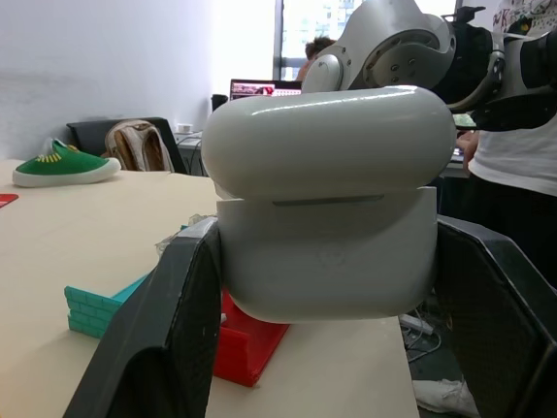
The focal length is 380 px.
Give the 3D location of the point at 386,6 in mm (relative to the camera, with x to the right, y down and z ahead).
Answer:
(72, -135, 250)

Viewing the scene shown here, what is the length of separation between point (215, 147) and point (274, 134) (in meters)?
0.011

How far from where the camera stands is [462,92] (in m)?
0.289

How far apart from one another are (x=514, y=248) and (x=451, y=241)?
0.045 feet

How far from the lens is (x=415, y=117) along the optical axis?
2.84 inches

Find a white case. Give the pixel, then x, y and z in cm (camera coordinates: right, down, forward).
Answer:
(326, 209), at (1.0, 0.0, 8.5)

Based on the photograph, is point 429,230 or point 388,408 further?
point 388,408

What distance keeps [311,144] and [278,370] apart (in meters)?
0.217

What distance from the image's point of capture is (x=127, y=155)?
1076 mm

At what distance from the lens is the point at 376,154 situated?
0.074 meters

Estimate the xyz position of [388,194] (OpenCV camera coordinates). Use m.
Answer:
(0.024, -0.003, 0.084)

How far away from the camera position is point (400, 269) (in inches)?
3.29

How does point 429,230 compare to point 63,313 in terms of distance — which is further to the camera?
point 63,313

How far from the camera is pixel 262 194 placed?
0.081 m

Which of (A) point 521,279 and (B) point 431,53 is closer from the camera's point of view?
(A) point 521,279

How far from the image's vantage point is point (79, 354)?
0.259 metres

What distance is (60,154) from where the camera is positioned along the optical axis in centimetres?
71.7
